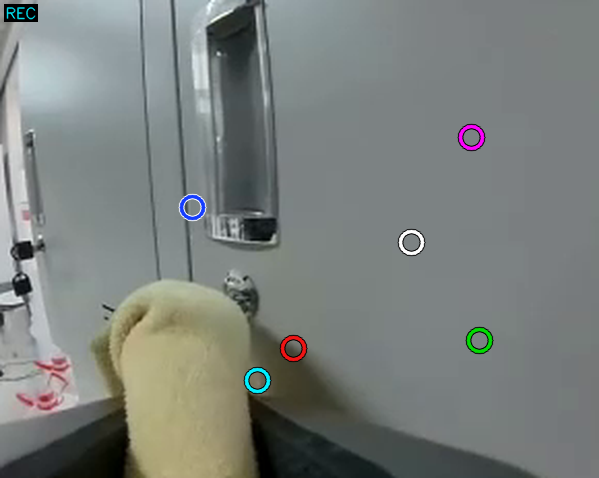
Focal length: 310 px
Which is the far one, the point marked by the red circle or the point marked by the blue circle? The point marked by the blue circle
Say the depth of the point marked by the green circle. About 0.09m
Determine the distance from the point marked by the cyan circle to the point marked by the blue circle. About 0.09m
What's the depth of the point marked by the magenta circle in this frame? About 0.08m
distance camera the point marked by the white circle About 0.09m
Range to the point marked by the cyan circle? About 0.14m
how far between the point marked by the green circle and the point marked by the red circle About 0.07m
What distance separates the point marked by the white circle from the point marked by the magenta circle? About 0.03m
